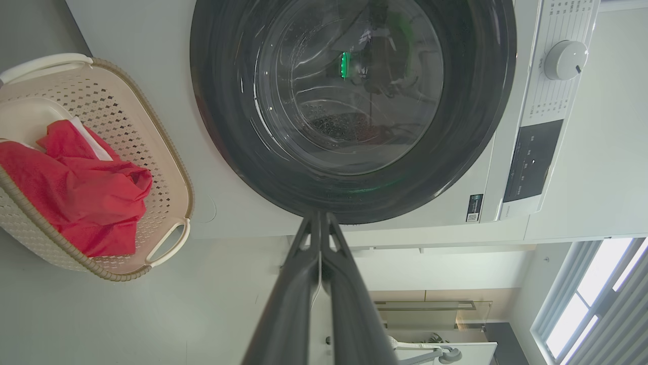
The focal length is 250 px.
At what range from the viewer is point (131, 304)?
479 mm

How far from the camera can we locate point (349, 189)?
44.6cm

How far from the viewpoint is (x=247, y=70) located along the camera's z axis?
1.255 ft

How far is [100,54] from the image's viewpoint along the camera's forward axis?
36.5cm

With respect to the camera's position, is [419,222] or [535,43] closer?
[535,43]

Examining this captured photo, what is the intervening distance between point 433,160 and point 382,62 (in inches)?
6.91

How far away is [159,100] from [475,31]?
1.538 feet

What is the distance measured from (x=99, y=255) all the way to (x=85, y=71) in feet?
0.817

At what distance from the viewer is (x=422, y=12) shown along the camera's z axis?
0.326 metres

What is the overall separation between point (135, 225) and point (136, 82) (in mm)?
227

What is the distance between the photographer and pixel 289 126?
44.8 cm

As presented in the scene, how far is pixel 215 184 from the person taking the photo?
476 mm

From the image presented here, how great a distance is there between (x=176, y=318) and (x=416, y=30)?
0.767 meters

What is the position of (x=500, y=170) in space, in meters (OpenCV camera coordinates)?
(0.307, -0.045, 0.430)

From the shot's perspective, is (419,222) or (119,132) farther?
(419,222)

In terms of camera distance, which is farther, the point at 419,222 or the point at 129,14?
the point at 419,222

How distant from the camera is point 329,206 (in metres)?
0.453

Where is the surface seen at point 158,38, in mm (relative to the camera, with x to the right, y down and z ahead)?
(-245, -232, 352)

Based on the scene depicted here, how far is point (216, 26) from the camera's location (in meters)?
0.320

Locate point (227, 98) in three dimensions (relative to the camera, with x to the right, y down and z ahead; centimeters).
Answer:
(-14.6, -14.6, 36.8)

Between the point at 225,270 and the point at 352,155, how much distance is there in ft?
2.052
